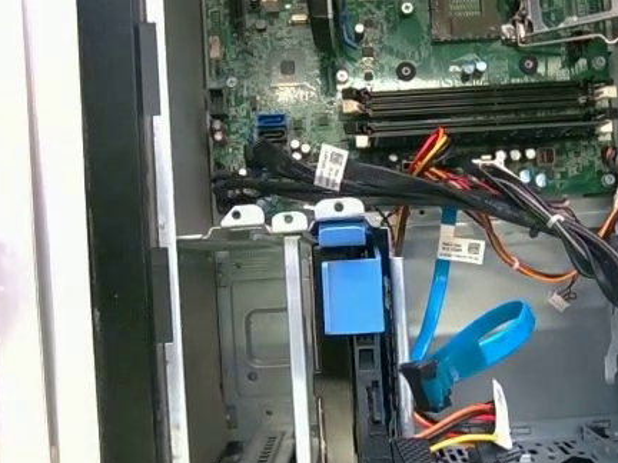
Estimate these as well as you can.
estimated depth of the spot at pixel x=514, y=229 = 34.4cm
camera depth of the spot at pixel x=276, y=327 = 35.4cm
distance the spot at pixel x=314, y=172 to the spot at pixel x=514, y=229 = 14.6cm
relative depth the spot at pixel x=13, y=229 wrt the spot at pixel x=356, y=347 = 17.2cm
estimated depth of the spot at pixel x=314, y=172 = 27.3cm
